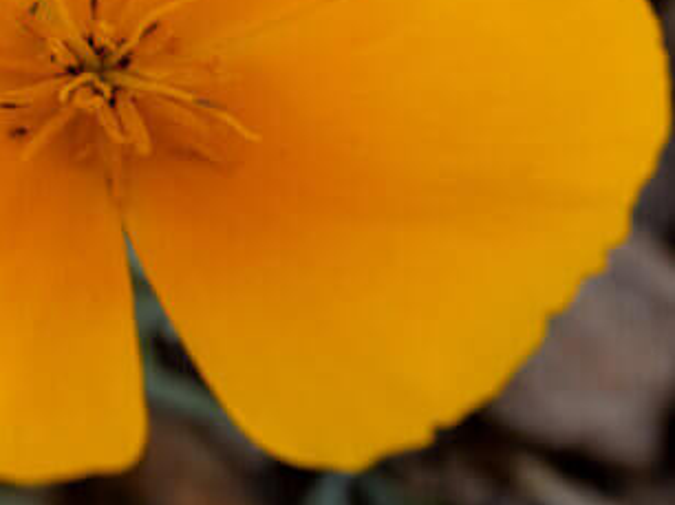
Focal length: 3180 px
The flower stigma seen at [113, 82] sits 15.6 cm from the camera.
